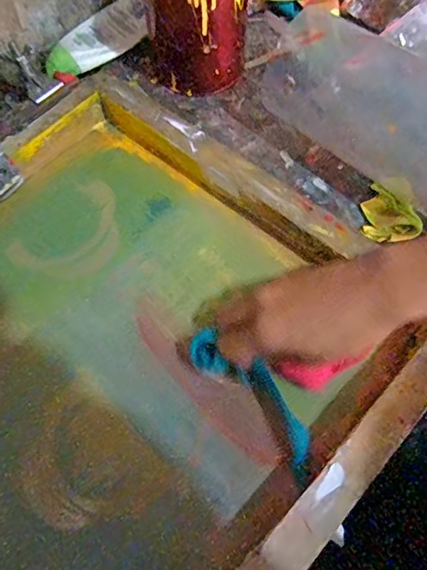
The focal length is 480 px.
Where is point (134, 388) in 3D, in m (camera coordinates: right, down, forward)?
(-0.066, 0.087, 0.404)

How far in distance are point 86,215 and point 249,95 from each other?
0.777ft

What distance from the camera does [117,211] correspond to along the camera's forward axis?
0.475 m

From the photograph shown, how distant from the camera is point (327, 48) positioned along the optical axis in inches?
18.75

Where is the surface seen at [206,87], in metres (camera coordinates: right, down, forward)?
(-0.008, -0.224, 0.541)

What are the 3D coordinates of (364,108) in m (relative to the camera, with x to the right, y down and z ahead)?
(0.156, -0.183, 0.496)

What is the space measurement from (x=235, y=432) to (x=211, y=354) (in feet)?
0.209

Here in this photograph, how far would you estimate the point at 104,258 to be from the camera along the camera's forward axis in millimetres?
455

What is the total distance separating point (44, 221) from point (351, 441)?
343 mm

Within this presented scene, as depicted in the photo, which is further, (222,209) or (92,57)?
(92,57)

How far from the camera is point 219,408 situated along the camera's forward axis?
391 mm

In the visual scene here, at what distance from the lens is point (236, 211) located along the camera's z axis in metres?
0.462

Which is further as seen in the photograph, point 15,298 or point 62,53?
point 62,53

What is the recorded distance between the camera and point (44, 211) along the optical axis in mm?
477

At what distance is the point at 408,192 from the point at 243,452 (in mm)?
327

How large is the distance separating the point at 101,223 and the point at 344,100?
11.10 inches

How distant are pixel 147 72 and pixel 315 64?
0.648ft

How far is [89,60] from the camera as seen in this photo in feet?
1.798

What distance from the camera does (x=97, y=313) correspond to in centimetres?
43.3

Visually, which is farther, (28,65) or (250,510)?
(28,65)

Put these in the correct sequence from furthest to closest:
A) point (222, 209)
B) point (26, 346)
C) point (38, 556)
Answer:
point (222, 209) > point (26, 346) > point (38, 556)

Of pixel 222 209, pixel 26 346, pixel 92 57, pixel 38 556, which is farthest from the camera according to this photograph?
pixel 92 57

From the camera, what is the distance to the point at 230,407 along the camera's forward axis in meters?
0.390
